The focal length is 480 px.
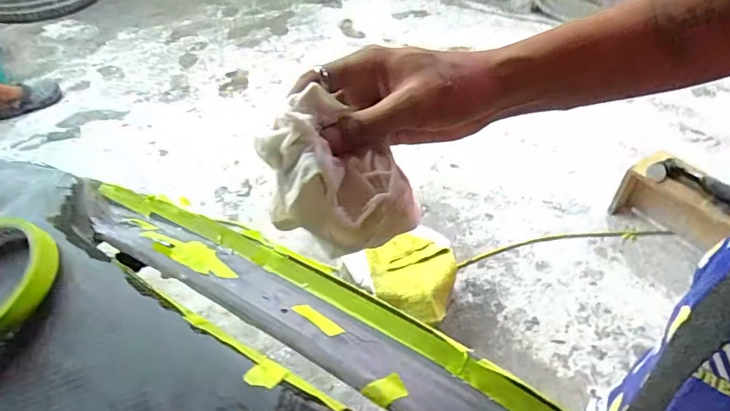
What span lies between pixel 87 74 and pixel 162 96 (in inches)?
19.69

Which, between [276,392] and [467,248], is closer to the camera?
[276,392]

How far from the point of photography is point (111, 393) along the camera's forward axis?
294 millimetres

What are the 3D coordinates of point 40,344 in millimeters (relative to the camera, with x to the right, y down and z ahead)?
(-216, 93, 322)

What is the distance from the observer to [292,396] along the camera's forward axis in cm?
27.6

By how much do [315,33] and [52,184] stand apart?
7.933 feet

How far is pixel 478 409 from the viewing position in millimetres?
352

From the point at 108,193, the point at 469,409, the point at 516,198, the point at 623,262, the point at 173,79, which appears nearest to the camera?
the point at 469,409

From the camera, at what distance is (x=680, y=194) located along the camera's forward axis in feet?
4.69

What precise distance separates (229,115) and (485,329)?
1.43m

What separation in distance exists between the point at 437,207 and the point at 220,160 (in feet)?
2.81

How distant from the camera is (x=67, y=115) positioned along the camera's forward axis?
212.0cm

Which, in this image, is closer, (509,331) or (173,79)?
(509,331)

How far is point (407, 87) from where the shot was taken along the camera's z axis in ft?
0.97

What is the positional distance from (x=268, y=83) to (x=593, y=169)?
1489 mm

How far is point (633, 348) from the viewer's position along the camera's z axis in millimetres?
1264

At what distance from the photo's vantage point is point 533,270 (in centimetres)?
144.1

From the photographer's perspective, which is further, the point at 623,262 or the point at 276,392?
the point at 623,262

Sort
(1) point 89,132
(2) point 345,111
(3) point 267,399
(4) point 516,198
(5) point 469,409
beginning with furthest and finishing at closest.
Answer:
(1) point 89,132 > (4) point 516,198 > (5) point 469,409 > (2) point 345,111 > (3) point 267,399

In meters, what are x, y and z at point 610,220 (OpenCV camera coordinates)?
(0.810, 0.051, 1.598)

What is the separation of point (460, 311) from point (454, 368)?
0.99 meters

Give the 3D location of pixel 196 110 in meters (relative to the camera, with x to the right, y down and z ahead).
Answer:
(-0.755, -0.424, 2.169)

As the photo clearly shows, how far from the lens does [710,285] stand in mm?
464
